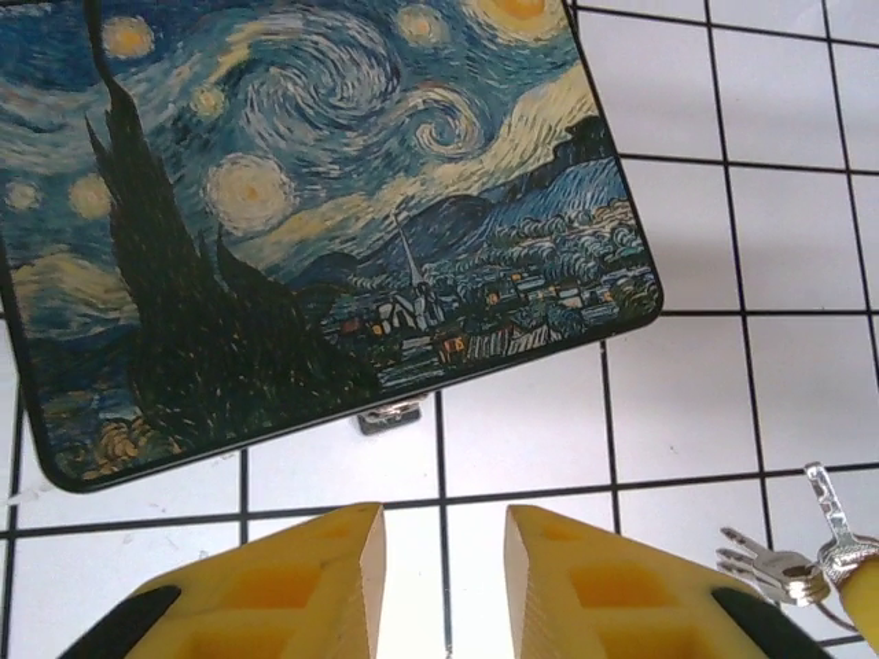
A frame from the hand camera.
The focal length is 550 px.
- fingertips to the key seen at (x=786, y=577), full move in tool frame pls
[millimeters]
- In the tool frame, the offset from the fingertips to the key seen at (x=786, y=577) is 92 millimeters right, 50 millimeters down and 31 millimeters forward.
